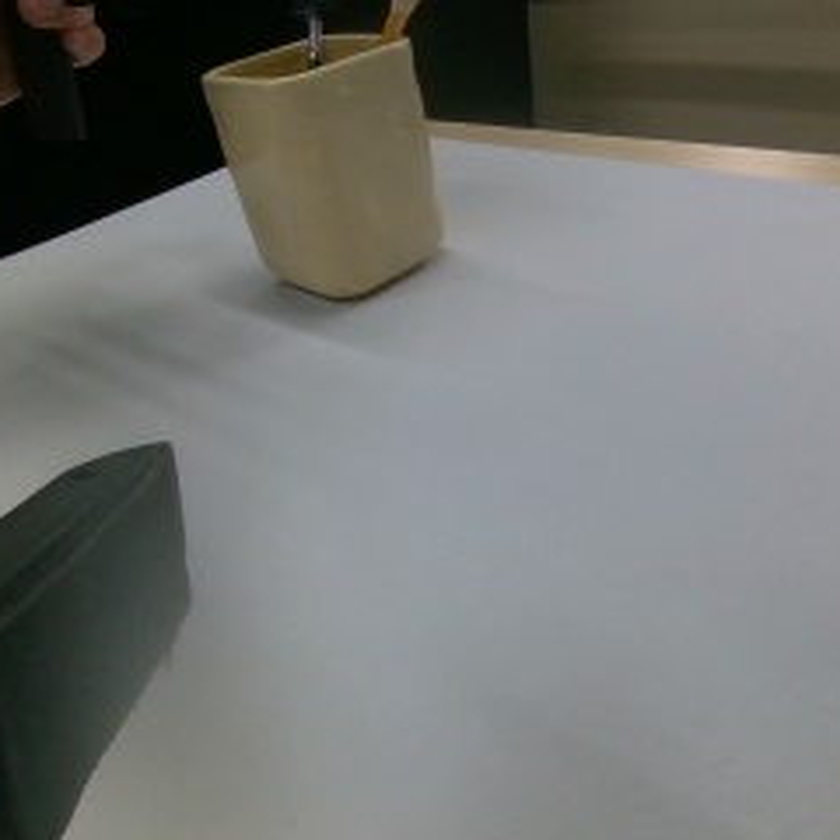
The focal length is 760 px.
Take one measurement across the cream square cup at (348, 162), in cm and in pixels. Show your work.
True size: about 9.8 cm
Opposite edges: (240, 196), (427, 138)
Size in the image = sqrt((427 - 240)^2 + (196 - 138)^2) = 196 px
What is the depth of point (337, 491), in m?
0.268
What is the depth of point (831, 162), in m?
0.486
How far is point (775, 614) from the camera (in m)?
0.196
